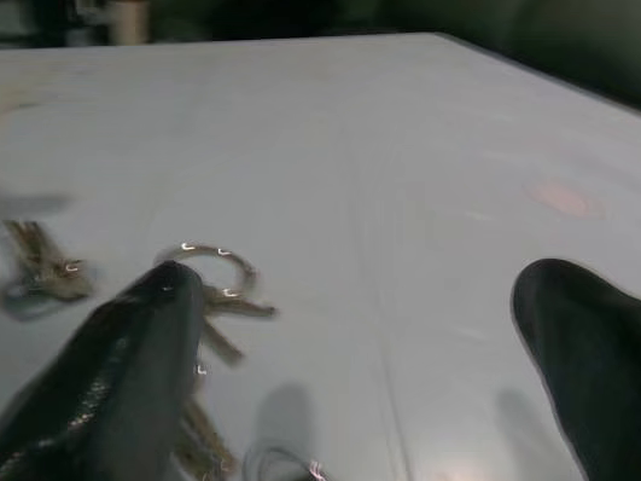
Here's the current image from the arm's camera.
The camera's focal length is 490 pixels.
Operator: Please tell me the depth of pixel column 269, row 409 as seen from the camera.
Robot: 16.7 cm.
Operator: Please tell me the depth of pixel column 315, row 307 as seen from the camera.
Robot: 21.3 cm.
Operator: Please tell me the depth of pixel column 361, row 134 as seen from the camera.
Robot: 39.2 cm.
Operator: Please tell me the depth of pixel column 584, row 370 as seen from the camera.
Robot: 7.9 cm.
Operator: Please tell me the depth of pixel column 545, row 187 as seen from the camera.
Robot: 37.9 cm.
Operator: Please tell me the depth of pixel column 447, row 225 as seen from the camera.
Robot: 29.7 cm.
